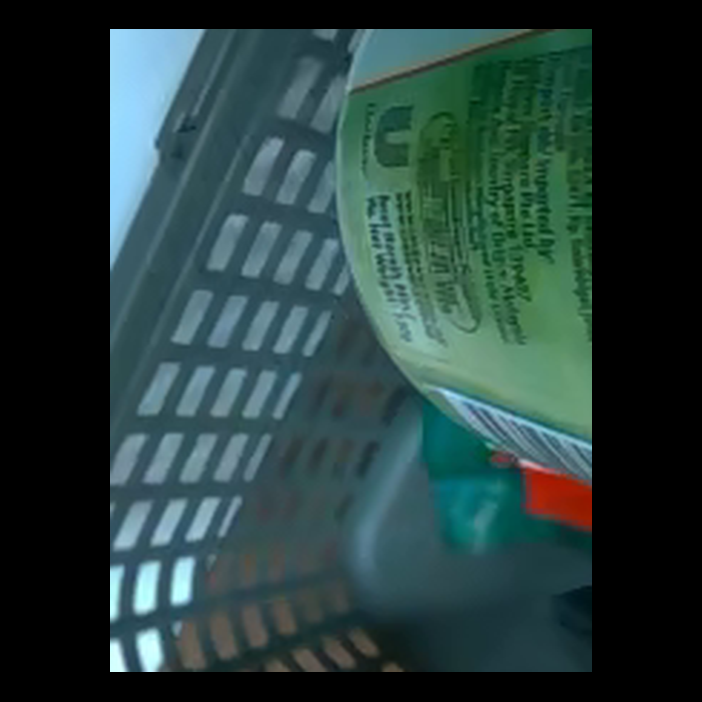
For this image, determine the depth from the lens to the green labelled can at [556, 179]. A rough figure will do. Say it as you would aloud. seven centimetres
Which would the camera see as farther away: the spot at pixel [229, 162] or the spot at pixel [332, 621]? the spot at pixel [332, 621]
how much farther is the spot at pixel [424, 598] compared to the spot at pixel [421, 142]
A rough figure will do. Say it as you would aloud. forty-eight centimetres
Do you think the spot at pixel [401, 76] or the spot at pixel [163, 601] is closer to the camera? the spot at pixel [401, 76]
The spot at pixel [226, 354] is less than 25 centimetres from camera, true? nope
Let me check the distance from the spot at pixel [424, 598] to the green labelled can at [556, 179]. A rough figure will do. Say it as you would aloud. fifty-two centimetres
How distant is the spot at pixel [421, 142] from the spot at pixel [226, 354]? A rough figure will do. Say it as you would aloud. thirty-four centimetres
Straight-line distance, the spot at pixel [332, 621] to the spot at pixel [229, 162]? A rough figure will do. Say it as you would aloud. twenty-nine centimetres
